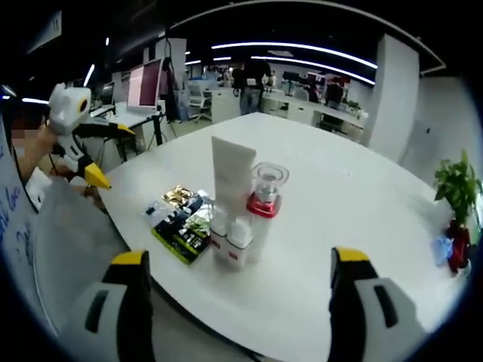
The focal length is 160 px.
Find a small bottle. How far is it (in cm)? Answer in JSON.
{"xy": [238, 239], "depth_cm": 17.5}
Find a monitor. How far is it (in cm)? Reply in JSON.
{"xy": [145, 77], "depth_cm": 50.0}
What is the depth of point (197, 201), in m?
0.347
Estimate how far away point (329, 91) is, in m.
2.835
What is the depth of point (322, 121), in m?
2.665
